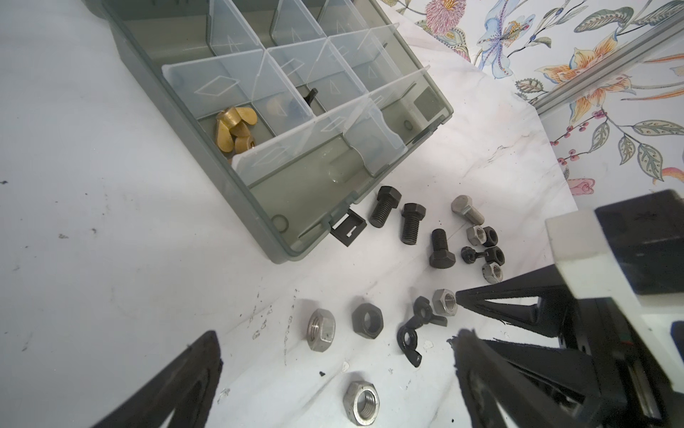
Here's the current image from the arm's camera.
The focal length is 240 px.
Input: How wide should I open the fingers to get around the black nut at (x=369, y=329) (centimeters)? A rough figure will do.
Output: 3 centimeters
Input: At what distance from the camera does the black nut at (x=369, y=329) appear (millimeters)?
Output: 200 millimeters
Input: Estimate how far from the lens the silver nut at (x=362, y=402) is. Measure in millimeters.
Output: 180 millimeters
